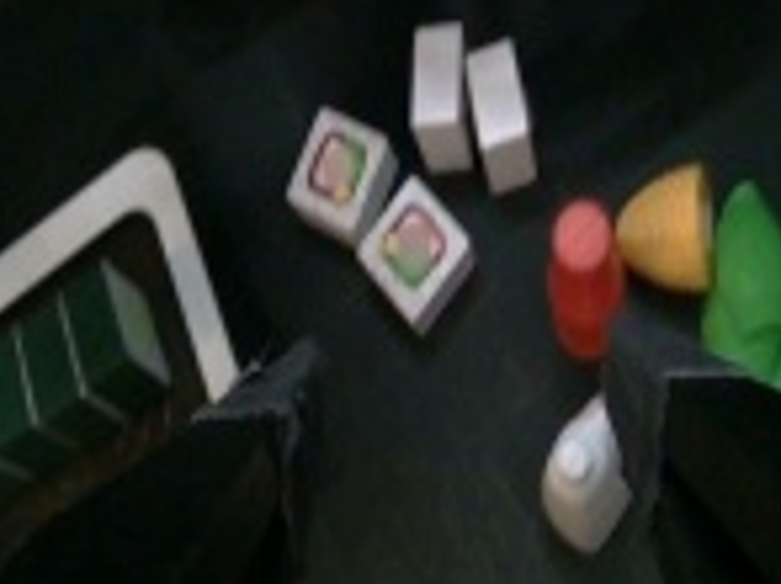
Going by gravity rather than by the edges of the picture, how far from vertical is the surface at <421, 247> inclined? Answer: 89°
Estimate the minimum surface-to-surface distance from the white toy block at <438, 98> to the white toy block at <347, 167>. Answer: 1.1 centimeters
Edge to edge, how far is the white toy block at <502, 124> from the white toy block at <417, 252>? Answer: 2.1 centimeters
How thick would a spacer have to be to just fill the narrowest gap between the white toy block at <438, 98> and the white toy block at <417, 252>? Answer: 1.1 centimeters
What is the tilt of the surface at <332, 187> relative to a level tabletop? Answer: 3°
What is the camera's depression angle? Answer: 65°
